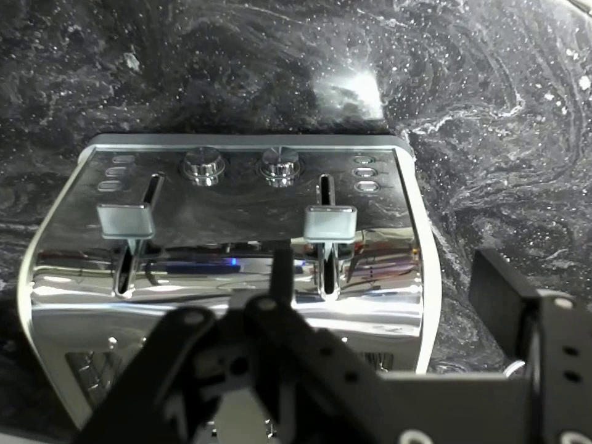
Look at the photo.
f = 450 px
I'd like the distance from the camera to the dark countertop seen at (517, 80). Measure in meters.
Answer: 0.356
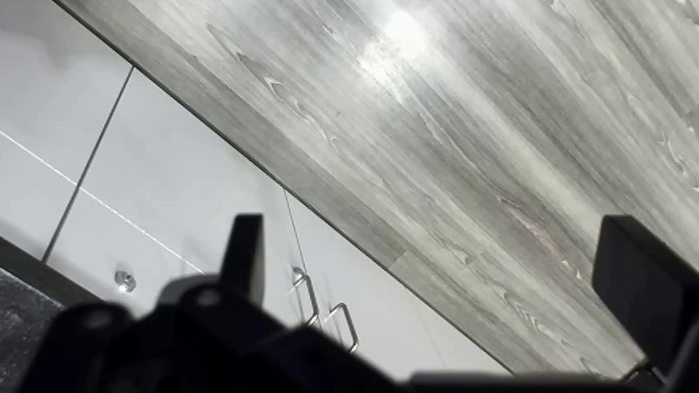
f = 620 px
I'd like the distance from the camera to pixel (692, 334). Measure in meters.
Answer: 0.102
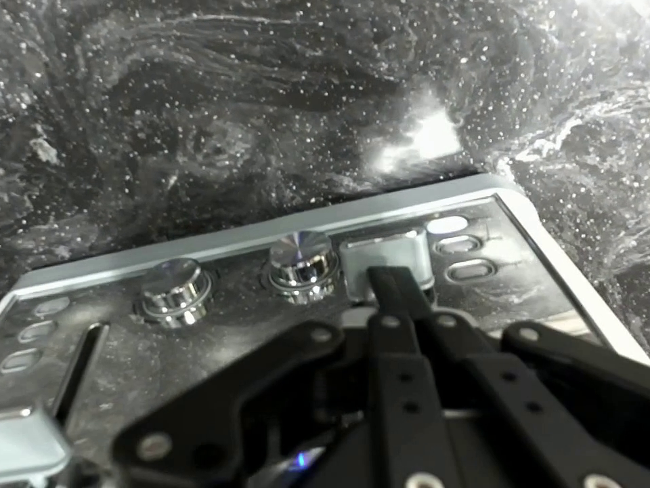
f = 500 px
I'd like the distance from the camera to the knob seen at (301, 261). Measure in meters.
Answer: 0.194
